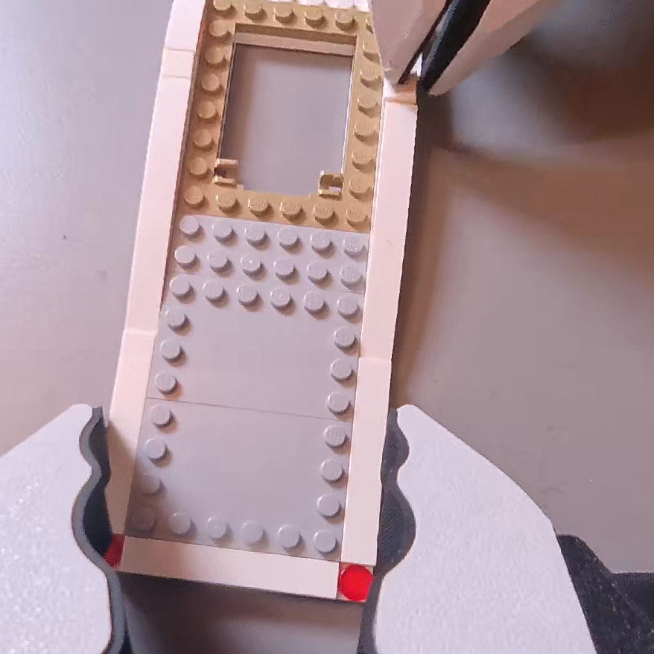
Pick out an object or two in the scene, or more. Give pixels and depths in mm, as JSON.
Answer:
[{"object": "long brick assembly", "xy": [252, 357], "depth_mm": 143}]

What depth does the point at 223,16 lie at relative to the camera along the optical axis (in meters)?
0.179

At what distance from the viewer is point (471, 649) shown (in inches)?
2.73

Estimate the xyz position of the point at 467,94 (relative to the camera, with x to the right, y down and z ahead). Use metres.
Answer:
(0.035, -0.058, 0.187)

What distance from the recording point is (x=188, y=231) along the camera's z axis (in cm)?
15.2

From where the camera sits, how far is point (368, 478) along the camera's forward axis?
5.35 inches

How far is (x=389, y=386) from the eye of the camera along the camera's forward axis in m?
0.145

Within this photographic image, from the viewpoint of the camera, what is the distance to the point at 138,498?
0.126m

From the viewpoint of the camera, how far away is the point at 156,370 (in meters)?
0.138

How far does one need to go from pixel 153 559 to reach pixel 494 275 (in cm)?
11.1

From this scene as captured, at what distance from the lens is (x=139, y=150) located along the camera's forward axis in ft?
0.550

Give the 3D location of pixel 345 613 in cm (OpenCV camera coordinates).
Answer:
(0.4, 6.6, 12.8)
